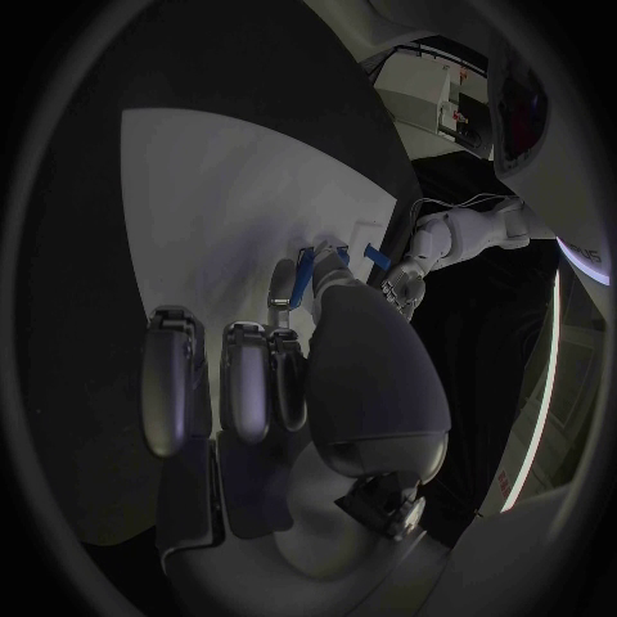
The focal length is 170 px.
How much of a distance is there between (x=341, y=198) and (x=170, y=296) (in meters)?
0.19

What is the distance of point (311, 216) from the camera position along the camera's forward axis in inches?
6.44

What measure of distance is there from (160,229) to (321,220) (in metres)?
0.15

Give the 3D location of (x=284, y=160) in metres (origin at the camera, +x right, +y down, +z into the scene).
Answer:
(-0.015, -0.089, 0.112)

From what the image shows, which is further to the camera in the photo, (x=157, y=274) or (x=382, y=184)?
(x=382, y=184)

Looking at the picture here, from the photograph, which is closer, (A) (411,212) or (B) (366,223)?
(B) (366,223)

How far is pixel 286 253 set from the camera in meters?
0.16

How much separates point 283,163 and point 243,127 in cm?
3.9

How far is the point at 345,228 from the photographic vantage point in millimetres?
220

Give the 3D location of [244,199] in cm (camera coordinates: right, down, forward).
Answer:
(-4.1, -5.9, 10.6)

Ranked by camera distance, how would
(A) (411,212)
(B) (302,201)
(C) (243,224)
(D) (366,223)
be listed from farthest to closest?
(A) (411,212) → (D) (366,223) → (B) (302,201) → (C) (243,224)

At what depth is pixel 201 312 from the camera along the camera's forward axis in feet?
0.39

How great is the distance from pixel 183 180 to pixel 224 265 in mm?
57

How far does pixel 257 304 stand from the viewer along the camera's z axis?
0.17 metres

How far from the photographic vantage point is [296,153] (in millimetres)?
116

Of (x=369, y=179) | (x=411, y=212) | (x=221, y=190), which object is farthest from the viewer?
(x=411, y=212)

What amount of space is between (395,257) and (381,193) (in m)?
0.38

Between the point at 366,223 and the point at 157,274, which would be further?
the point at 366,223

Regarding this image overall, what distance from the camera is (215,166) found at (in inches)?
3.17

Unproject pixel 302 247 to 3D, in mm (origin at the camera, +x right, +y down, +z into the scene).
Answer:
(-2, -50, 175)

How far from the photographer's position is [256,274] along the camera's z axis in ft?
0.48

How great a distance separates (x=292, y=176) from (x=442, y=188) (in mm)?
1354

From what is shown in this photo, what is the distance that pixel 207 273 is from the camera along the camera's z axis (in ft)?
0.36
